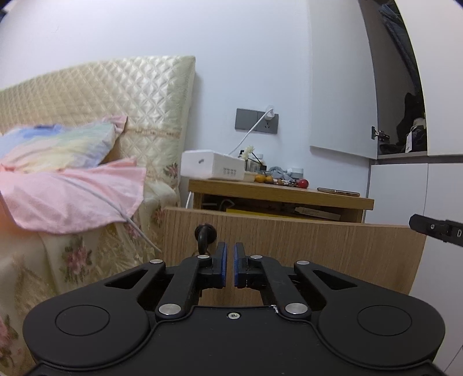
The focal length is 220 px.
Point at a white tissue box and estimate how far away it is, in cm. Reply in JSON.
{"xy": [213, 168], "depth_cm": 41.8}
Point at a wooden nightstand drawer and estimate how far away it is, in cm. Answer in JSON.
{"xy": [304, 243], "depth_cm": 22.8}
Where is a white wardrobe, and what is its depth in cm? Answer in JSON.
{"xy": [405, 188], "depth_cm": 61.0}
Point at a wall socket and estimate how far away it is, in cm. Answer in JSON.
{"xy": [267, 126], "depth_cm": 82.3}
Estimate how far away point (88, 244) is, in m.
0.201
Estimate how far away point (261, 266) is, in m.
0.102
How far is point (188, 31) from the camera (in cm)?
75.7
